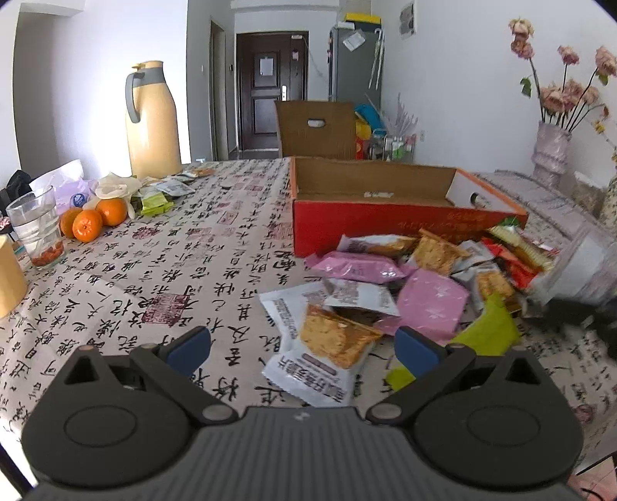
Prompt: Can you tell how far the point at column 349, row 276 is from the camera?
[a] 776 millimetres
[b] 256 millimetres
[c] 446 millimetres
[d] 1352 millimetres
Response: [b] 256 millimetres

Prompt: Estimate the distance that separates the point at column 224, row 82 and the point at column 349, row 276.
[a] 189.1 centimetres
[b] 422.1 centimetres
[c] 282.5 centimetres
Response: [b] 422.1 centimetres

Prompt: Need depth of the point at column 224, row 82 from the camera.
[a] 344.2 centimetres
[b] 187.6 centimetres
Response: [a] 344.2 centimetres

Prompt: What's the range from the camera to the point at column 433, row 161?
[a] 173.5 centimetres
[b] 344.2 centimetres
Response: [a] 173.5 centimetres

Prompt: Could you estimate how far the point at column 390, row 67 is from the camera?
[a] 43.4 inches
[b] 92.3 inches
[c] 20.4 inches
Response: [b] 92.3 inches

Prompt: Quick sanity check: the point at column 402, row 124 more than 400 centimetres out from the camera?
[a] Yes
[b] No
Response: [b] No

